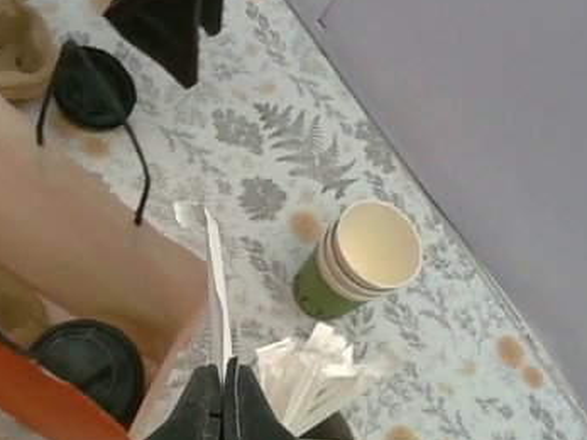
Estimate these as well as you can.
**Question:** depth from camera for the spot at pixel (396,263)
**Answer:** 62.1 cm.

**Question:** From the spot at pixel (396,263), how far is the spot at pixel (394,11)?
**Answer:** 36.7 cm.

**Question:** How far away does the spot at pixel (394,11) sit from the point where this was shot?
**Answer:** 84.5 cm.

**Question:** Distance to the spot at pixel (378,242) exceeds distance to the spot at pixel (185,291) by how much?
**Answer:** 19.7 cm.

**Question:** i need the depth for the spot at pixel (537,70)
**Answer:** 73.7 cm.

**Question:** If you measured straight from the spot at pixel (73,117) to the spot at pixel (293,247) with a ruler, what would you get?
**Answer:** 27.7 cm.

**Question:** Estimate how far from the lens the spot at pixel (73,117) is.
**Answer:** 70.3 cm.

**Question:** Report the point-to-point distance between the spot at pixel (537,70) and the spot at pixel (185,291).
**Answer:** 49.1 cm.

